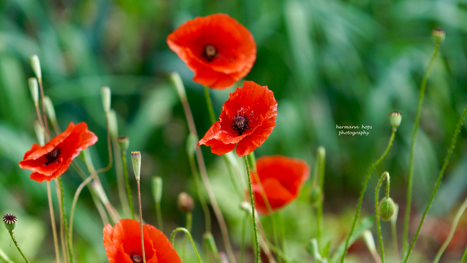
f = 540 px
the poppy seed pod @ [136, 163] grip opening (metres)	0.006
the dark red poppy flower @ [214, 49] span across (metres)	0.073
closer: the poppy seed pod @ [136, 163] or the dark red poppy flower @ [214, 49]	poppy seed pod
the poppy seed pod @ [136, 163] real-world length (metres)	0.018
